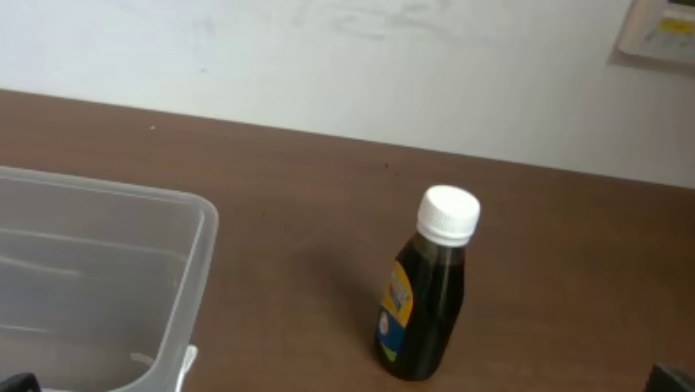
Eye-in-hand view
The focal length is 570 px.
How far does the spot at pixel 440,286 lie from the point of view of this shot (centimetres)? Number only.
31.0
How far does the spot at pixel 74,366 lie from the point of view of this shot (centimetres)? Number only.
29.3
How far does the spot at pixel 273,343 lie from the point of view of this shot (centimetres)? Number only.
34.2
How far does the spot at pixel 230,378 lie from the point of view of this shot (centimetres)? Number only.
31.2
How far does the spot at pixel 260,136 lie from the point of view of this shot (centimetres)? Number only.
60.7
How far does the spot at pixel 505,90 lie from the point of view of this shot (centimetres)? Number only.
63.9
